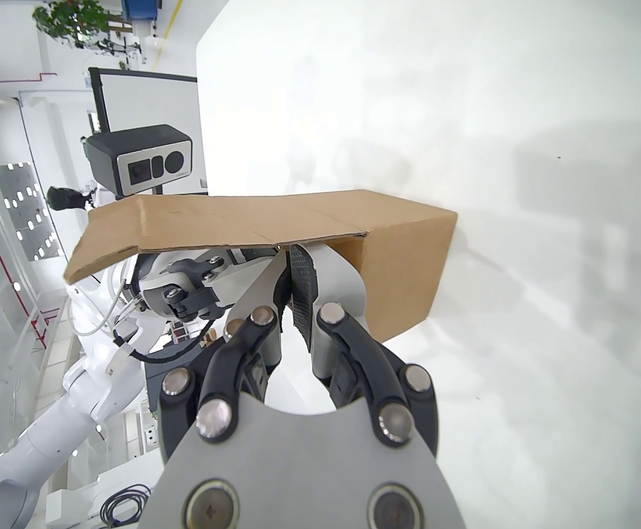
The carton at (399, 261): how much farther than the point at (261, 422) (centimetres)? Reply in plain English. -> Relative to the camera, the carton at (399, 261) is deeper than the point at (261, 422) by 6.6 centimetres.
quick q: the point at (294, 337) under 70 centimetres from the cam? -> Yes
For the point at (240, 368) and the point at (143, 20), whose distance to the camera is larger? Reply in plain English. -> Ranking the point at (240, 368) and the point at (143, 20) by depth, the farther comes out as the point at (143, 20).
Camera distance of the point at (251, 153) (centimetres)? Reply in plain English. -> The camera sees the point at (251, 153) at a depth of 36.7 centimetres.
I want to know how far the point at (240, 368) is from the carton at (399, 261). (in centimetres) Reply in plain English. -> The distance from the point at (240, 368) to the carton at (399, 261) is 8.9 centimetres.
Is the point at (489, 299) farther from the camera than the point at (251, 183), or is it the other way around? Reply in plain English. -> Comparing the point at (251, 183) and the point at (489, 299), the more distant object is the point at (251, 183).
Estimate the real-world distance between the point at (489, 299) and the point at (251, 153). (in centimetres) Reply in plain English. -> The straight-line distance between the point at (489, 299) and the point at (251, 153) is 35.4 centimetres.
